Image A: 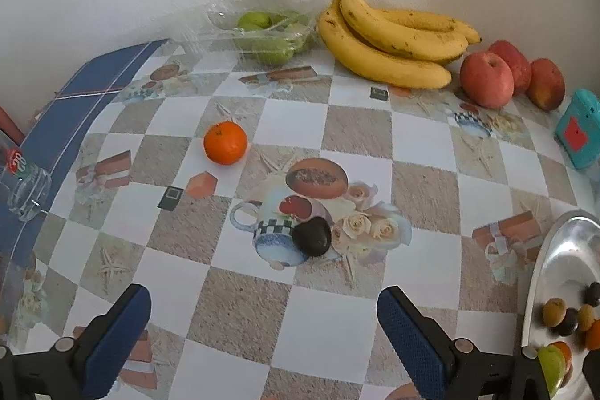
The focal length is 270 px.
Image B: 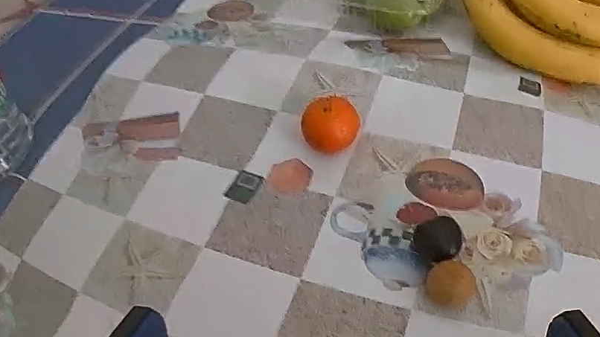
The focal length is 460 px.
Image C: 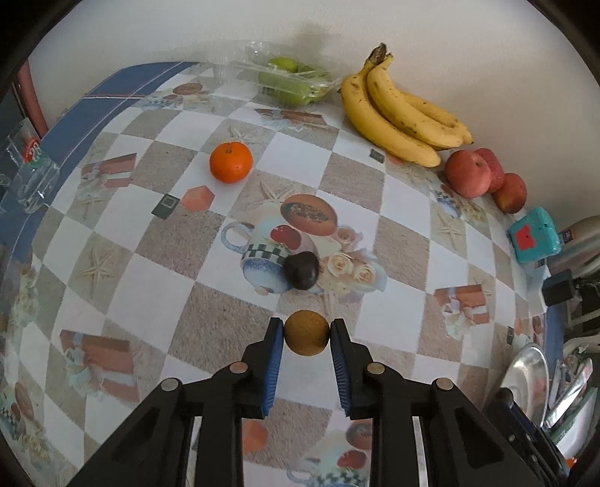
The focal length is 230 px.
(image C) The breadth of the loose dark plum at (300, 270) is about 2.6 centimetres.
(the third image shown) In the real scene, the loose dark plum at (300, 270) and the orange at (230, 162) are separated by 11.0 centimetres, point to point.
